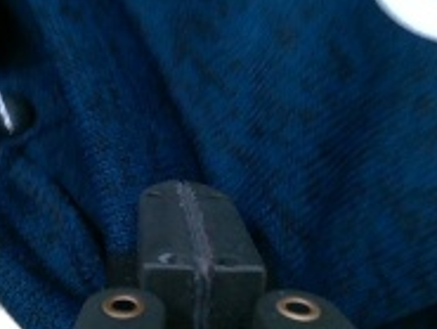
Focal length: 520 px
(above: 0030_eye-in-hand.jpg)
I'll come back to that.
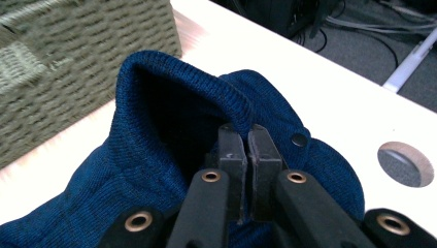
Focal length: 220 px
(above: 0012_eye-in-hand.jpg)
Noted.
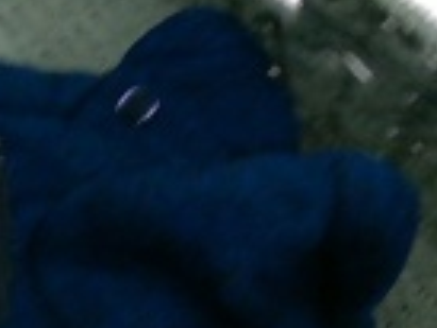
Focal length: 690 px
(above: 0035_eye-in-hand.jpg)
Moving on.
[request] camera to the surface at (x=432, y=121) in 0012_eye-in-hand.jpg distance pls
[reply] 0.247 metres
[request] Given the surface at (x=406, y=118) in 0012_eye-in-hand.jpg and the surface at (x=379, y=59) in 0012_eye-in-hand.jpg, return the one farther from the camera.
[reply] the surface at (x=379, y=59) in 0012_eye-in-hand.jpg
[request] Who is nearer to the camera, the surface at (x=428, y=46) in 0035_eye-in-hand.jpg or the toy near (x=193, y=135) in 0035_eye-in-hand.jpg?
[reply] the surface at (x=428, y=46) in 0035_eye-in-hand.jpg
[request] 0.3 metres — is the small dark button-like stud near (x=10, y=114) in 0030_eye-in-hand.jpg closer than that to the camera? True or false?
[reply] true
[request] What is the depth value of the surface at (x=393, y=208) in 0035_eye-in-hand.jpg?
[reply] 0.136 metres
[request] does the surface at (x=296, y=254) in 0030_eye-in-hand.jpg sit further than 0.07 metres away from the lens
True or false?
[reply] true
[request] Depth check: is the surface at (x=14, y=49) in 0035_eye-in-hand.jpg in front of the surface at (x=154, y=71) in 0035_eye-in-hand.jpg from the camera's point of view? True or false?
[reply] false
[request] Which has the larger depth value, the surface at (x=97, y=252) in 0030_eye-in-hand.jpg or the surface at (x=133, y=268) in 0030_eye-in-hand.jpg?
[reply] the surface at (x=97, y=252) in 0030_eye-in-hand.jpg
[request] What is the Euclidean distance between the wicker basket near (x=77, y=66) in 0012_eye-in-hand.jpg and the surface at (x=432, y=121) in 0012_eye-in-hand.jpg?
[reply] 0.390 metres
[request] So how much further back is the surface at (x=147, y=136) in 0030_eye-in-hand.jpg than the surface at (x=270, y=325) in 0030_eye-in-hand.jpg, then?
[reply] 0.083 metres
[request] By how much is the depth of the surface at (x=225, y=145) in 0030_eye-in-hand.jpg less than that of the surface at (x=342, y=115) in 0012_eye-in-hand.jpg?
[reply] 0.102 metres
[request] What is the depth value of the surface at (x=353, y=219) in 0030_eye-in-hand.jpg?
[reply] 0.128 metres
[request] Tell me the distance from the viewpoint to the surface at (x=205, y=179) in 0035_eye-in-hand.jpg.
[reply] 0.142 metres
